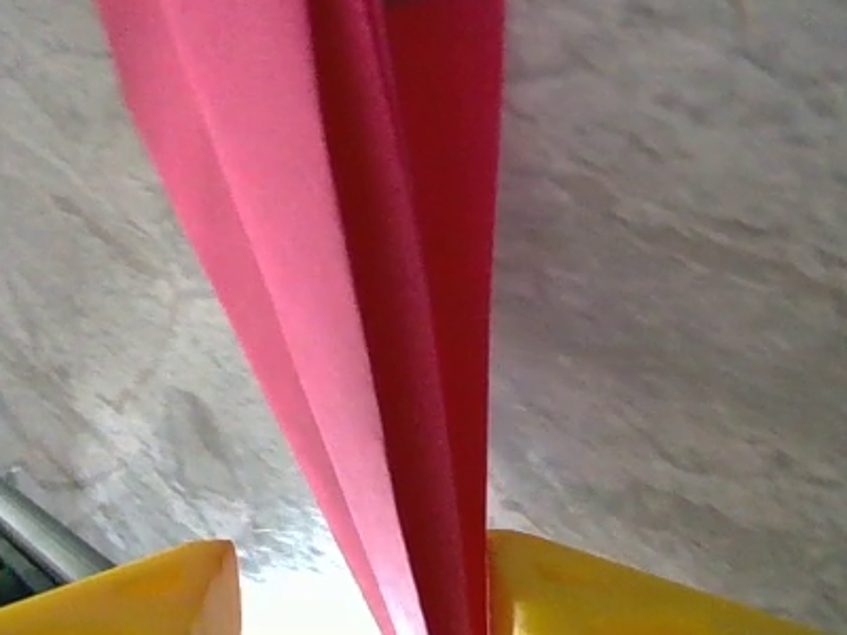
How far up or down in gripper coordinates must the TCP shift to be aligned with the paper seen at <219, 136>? 1.5 inches up.
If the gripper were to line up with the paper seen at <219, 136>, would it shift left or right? Left.
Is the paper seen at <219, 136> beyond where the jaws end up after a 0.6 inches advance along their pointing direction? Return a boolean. True
